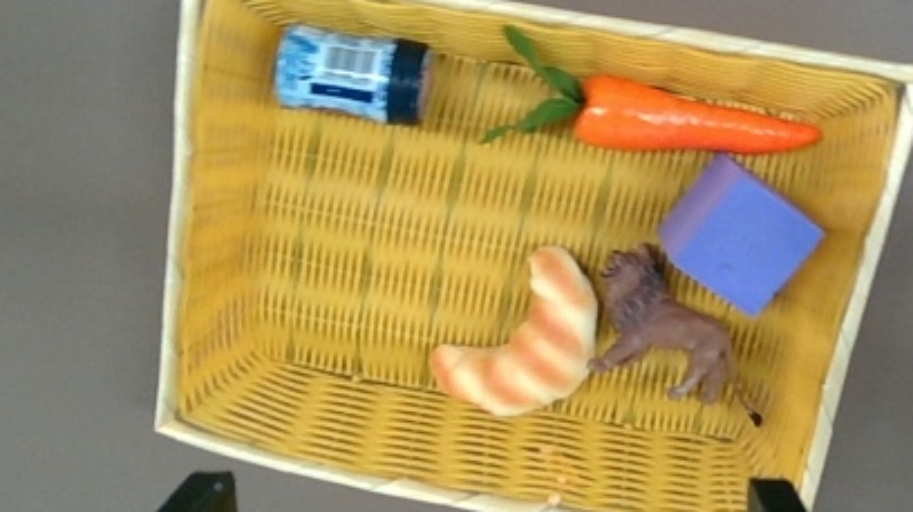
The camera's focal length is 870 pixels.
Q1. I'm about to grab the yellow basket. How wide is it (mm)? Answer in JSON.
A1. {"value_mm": 382}

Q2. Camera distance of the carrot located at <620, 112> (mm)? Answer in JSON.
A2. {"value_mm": 479}

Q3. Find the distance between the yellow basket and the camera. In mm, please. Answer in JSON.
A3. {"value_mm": 540}

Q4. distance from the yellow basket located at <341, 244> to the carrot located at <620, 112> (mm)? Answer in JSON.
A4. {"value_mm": 196}

